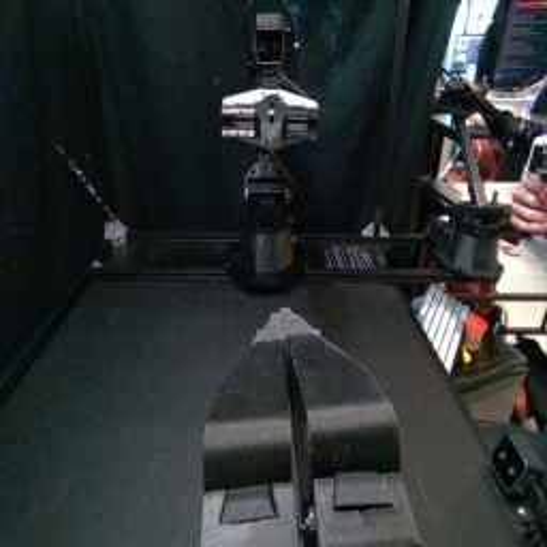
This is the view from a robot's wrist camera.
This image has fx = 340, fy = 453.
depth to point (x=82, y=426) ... 50.1 cm
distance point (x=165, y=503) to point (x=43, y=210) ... 55.6 cm
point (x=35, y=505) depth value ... 41.6 cm
